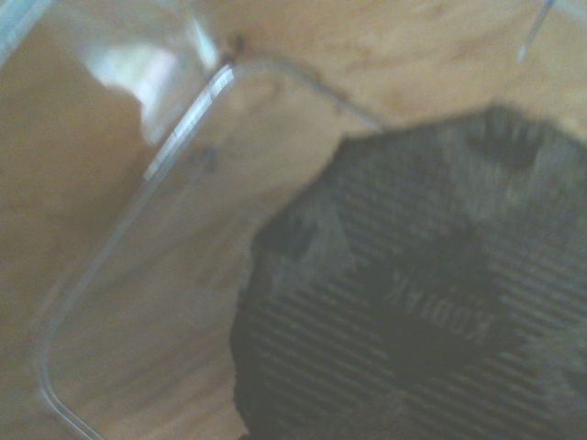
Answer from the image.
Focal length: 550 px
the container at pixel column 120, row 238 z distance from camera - 0.238 metres
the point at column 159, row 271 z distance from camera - 0.234 metres
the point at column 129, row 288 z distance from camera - 0.232 metres
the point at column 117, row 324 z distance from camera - 0.228 metres
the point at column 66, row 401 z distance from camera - 0.220 metres
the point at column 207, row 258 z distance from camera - 0.234 metres
